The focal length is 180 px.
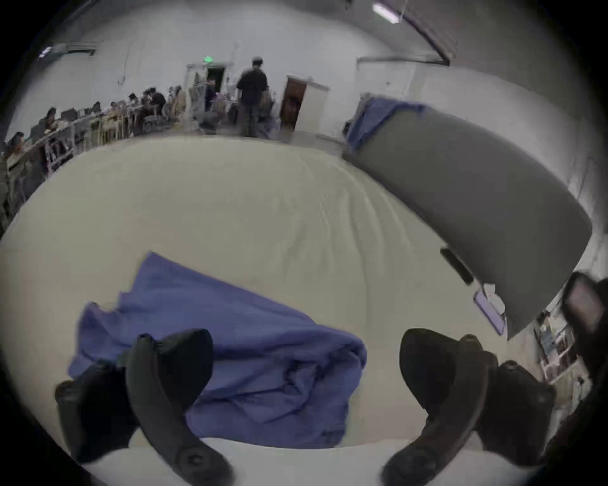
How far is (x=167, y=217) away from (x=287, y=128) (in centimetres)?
741.6

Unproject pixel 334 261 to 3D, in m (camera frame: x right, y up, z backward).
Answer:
(0.061, -0.035, -0.353)

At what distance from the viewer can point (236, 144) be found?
848 millimetres

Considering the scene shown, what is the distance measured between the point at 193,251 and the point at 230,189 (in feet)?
0.81

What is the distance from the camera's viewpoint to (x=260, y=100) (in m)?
2.59

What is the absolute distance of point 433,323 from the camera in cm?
28.7

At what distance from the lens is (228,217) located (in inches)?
14.43

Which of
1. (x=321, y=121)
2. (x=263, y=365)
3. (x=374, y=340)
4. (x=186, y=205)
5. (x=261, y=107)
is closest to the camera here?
(x=263, y=365)

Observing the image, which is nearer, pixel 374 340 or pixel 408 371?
pixel 408 371

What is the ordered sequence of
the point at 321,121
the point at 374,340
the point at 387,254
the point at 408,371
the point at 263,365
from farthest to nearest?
the point at 321,121 > the point at 387,254 > the point at 374,340 > the point at 263,365 > the point at 408,371

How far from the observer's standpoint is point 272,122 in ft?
15.96

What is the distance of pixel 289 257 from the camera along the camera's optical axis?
327mm

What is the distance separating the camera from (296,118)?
5.97 meters

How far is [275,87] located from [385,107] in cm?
636.5

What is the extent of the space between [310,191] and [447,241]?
0.58 meters

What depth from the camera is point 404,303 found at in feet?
1.02

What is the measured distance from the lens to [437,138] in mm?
558

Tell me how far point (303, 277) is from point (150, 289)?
243mm

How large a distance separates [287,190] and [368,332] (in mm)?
440

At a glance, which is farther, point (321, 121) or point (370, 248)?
point (321, 121)

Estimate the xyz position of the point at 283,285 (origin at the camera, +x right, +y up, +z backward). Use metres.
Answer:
(-0.033, -0.067, -0.278)

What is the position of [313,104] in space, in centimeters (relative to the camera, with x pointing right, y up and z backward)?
(35.8, 532.4, -557.5)

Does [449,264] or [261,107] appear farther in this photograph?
[261,107]
